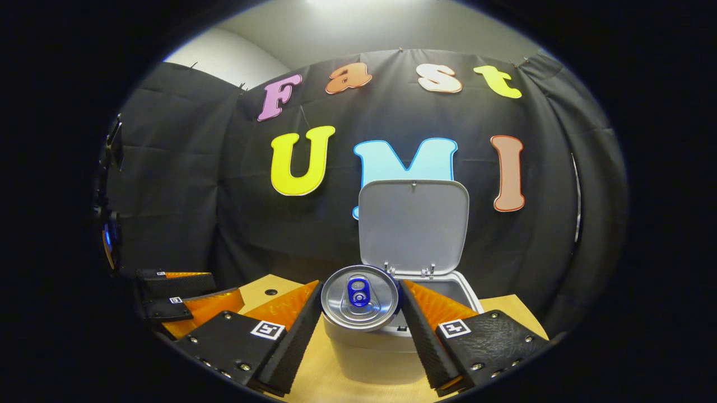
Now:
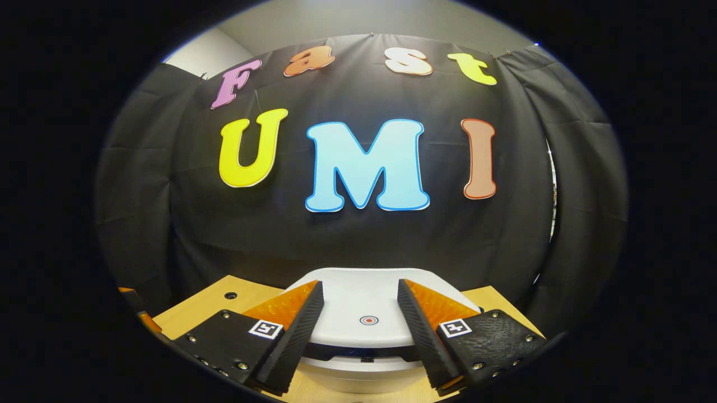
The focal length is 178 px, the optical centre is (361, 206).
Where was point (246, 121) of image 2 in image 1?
[296, 135]
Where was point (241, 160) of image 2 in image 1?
[293, 171]
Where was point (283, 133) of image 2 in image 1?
[331, 149]
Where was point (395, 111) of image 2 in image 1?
[430, 129]
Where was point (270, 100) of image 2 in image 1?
[316, 116]
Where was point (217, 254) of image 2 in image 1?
[262, 255]
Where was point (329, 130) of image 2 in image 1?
[374, 148]
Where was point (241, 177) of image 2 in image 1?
[293, 187]
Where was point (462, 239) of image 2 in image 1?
[491, 250]
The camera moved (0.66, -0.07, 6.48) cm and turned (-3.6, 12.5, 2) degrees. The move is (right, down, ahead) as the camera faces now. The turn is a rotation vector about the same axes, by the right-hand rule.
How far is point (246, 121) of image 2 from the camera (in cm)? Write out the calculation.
Match in image 1: (296, 135)
Lens distortion: too large to triangulate
Estimated depth ≈ 47.0 cm
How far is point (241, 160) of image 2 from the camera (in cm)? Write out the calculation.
Match in image 1: (293, 171)
Lens distortion: too large to triangulate
Estimated depth ≈ 47.7 cm
